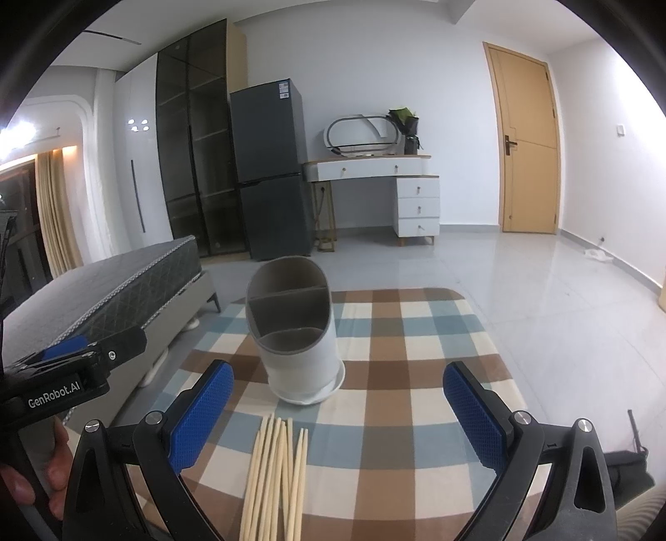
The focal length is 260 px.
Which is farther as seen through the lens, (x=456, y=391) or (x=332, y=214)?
(x=332, y=214)

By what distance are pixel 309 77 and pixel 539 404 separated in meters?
2.712

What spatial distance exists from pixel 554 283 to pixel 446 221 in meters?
1.297

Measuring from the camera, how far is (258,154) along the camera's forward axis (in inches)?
63.36

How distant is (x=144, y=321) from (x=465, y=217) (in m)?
2.641

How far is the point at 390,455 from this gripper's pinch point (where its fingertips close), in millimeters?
207

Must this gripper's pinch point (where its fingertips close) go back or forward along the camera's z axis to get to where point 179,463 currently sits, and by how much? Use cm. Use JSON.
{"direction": "back", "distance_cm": 7.4}

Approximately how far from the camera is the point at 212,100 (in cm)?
146.9

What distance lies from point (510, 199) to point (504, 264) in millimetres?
1127

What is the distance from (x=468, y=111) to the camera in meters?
1.770

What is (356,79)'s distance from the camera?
5.655ft

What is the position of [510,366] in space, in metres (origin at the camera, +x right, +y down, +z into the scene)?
(0.621, 0.280, 0.750)

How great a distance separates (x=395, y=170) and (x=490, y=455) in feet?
6.235

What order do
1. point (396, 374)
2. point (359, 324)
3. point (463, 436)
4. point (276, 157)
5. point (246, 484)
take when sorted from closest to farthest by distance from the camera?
1. point (246, 484)
2. point (463, 436)
3. point (396, 374)
4. point (359, 324)
5. point (276, 157)

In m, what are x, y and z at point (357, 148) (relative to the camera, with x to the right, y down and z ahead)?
(0.152, -1.220, 1.994)

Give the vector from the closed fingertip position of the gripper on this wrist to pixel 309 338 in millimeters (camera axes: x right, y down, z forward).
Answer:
(-38, 23, 173)

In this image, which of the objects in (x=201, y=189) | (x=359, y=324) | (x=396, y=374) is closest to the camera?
(x=396, y=374)

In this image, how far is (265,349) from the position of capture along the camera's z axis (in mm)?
285

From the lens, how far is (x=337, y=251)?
79.99 inches

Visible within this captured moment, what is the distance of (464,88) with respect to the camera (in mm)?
1663

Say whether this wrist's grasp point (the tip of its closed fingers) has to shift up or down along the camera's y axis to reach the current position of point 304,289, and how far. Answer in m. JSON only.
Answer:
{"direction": "up", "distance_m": 0.035}

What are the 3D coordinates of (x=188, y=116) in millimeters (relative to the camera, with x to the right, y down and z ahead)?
(-1277, -1451, 1514)

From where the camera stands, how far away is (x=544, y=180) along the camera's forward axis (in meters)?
1.970

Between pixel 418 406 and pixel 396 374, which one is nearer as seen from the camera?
pixel 418 406

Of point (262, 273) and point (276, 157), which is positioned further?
point (276, 157)

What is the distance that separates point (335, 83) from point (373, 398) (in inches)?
96.14

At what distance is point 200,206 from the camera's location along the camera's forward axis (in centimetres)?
188.4
